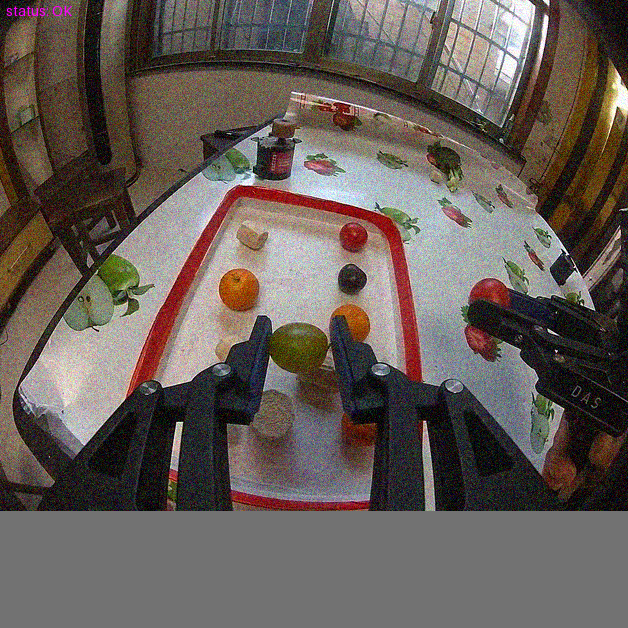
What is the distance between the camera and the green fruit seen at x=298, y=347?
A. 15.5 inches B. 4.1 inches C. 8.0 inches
B.
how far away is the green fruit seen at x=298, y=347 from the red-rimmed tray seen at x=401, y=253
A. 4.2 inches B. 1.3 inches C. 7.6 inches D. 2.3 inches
C.
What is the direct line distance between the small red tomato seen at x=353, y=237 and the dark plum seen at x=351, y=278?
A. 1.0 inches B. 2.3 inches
B.
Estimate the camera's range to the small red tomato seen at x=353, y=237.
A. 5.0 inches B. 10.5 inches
B.
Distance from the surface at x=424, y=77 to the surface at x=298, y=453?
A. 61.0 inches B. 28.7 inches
A.
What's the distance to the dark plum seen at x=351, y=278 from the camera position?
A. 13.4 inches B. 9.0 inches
B.
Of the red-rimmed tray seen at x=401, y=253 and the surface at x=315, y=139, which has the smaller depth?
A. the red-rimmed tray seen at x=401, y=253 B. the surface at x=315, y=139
A.
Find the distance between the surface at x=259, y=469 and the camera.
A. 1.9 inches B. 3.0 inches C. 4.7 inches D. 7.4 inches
C.
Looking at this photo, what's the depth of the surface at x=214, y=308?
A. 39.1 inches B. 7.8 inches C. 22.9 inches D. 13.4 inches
B.
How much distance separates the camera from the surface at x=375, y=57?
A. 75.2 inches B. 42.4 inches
B.
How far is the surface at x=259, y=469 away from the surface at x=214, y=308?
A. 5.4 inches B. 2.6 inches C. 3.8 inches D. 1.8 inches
A.
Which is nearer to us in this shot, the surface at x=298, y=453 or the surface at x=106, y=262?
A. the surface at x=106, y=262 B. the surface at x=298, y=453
B.
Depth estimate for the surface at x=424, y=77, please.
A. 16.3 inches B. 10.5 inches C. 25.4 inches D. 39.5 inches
D.
